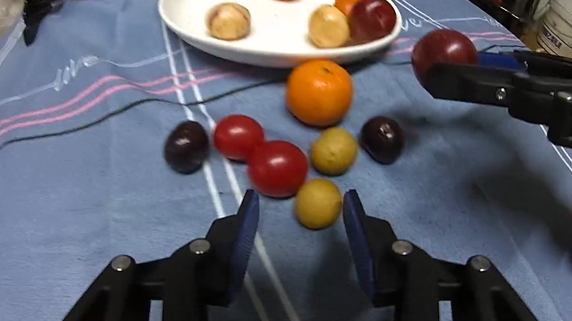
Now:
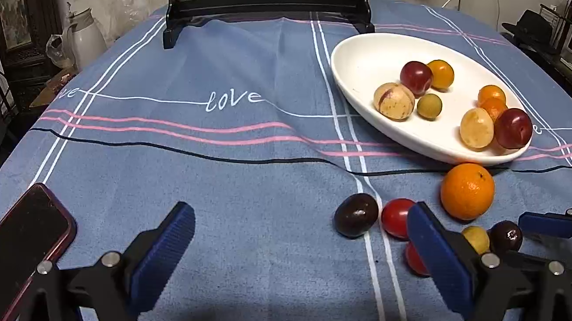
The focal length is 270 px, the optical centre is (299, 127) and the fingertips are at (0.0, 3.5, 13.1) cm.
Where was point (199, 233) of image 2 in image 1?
[57, 209]
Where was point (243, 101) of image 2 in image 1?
[82, 68]
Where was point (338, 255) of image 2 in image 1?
[177, 195]
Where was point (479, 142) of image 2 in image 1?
[334, 41]
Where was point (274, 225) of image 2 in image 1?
[114, 179]
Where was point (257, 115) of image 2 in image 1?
[93, 77]
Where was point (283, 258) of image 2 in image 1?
[125, 212]
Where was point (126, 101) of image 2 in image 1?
out of view
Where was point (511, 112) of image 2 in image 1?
[364, 1]
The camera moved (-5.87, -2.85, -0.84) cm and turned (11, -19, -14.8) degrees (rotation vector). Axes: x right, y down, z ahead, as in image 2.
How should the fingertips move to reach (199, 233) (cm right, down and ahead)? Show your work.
Same point in image 1: (57, 209)
Lens distortion: too large to triangulate
Depth by eye ~ 16.2 cm
Right of the camera ~ -6.7 cm
Down from the camera ~ 7.1 cm
From the fingertips = (right, down, depth) - fingertips = (-6.7, 7.1, 16.2) - (0.0, 3.5, 13.1) = (-6.7, 3.6, 3.1) cm
Between the fingers? no
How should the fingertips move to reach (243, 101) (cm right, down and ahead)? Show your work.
Same point in image 1: (82, 68)
Lens distortion: too large to triangulate
Depth by eye ~ 25.6 cm
Right of the camera = (x - centre x) * depth / focal length = (243 - 299) * 25.6 / 270 = -5.3 cm
Down from the camera = (y - centre y) * depth / focal length = (101 - 127) * 25.6 / 270 = -2.5 cm
From the fingertips = (right, down, depth) - fingertips = (-5.3, -2.5, 25.6) - (0.0, 3.5, 13.1) = (-5.3, -6.0, 12.5) cm
Between the fingers? no
